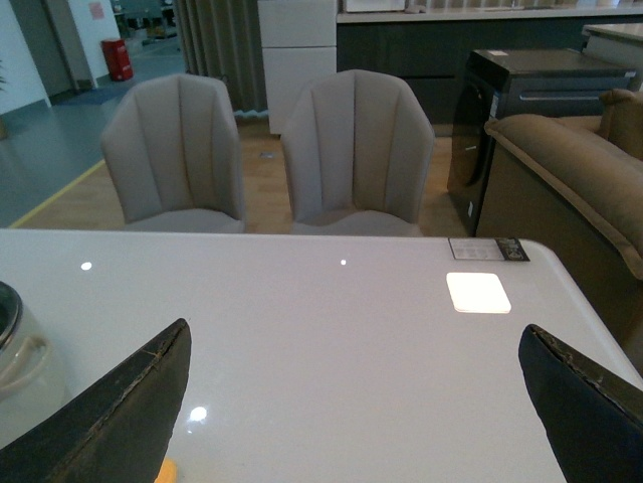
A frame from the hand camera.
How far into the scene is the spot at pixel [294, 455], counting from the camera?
43.6cm.
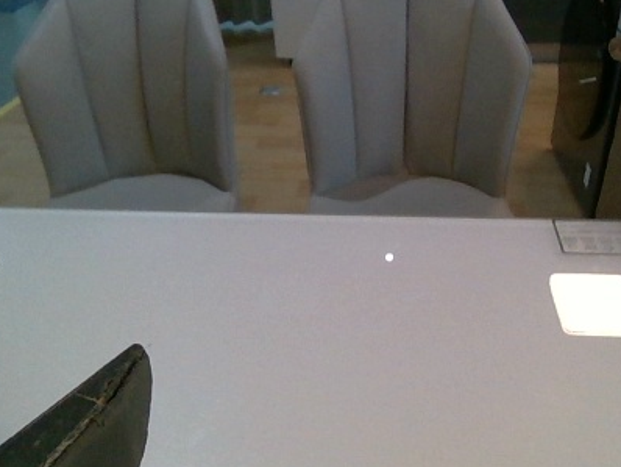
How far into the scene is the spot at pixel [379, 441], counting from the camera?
52.0cm.
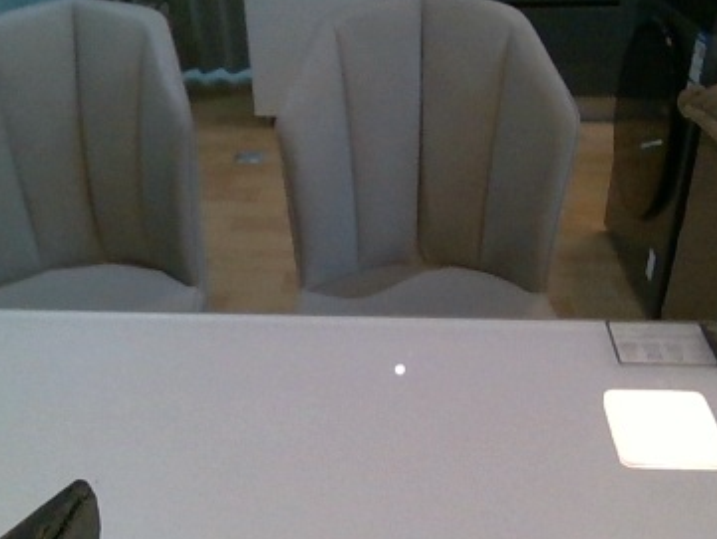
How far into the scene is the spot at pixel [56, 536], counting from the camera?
8.5cm.
